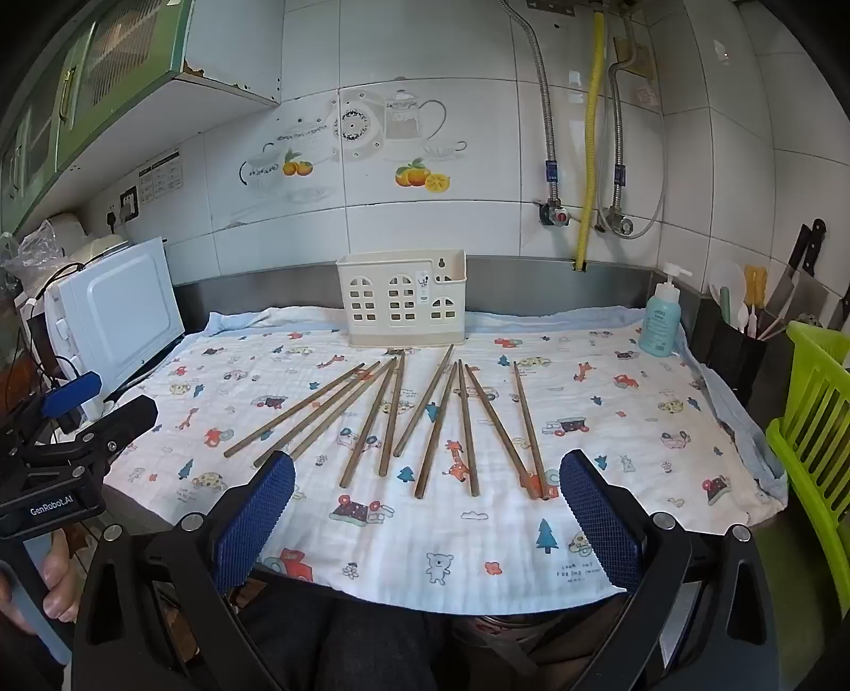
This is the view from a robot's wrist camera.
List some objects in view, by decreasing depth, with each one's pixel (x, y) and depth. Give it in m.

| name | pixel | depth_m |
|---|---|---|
| beige plastic basket | [401, 298] | 0.485 |
| teal soap bottle | [661, 320] | 0.441 |
| white patterned cloth | [648, 423] | 0.326 |

